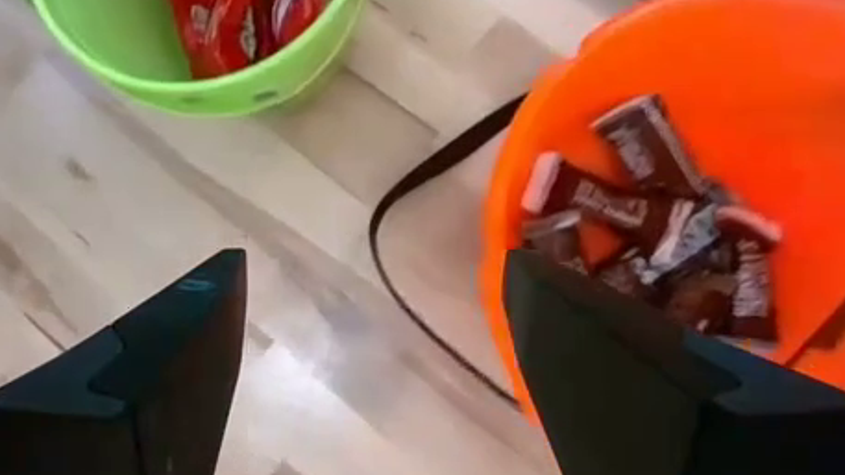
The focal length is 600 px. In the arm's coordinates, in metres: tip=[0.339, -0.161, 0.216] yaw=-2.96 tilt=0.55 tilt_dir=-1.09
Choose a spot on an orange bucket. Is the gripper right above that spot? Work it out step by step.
Orange bucket: pixel (783, 60)
Going straight down, the gripper lands at: (428, 282)
Error right in the picture ≈ 0.135 m
Error up in the picture ≈ 0.081 m
Picture right, in the arm's axes = (cos(yaw), sin(yaw)) = (cos(-2.96), sin(-2.96)) = (-0.984, -0.181)
Picture up, in the arm's axes = (-sin(yaw), cos(yaw)) = (0.181, -0.984)
Move = error right · picture right + error up · picture up = 0.135 · (-0.984, -0.181) + 0.081 · (0.181, -0.984) = (-0.118, -0.104) m
Goal = tip + move = (0.339, -0.161) + (-0.118, -0.104) = (0.221, -0.265) m
Distance to move = √((-0.118)² + (-0.104)²) = 0.157 m
Lined up (within 0.02 m)? 0.157 ≥ 0.02, so no
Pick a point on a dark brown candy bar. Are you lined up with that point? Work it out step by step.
Dark brown candy bar: pixel (635, 126)
Going straight down, the gripper lands at: (428, 282)
Error right in the picture ≈ 0.102 m
Error up in the picture ≈ 0.075 m
Picture right, in the arm's axes = (cos(yaw), sin(yaw)) = (cos(-2.96), sin(-2.96)) = (-0.984, -0.181)
Picture up, in the arm's axes = (-sin(yaw), cos(yaw)) = (0.181, -0.984)
Move = error right · picture right + error up · picture up = 0.102 · (-0.984, -0.181) + 0.075 · (0.181, -0.984) = (-0.087, -0.092) m
Goal = tip + move = (0.339, -0.161) + (-0.087, -0.092) = (0.252, -0.253) m
Distance to move = √((-0.087)² + (-0.092)²) = 0.127 m
Lined up (within 0.02 m)? 0.127 ≥ 0.02, so no
